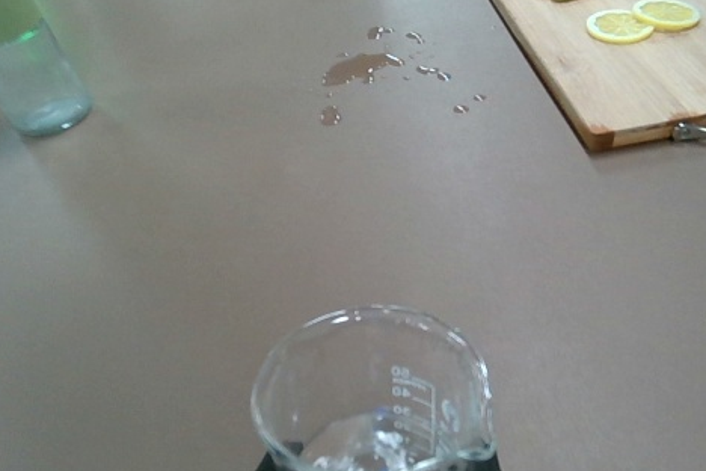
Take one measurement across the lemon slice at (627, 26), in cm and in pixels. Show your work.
Real size ≈ 5.5 cm
Edges: (587, 26), (652, 26)
Apparent size = 652 - 587 = 65 px
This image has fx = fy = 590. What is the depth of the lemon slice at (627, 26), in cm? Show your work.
Distance = focal length × real size / apparent size = 590 × 5.5 / 65 = 49.9 cm
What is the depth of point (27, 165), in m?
0.49
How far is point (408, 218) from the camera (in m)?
0.39
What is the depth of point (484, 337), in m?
0.32
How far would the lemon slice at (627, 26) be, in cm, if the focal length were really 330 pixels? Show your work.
Distance = focal length × real size / apparent size = 330 × 5.5 / 65 = 27.9 cm
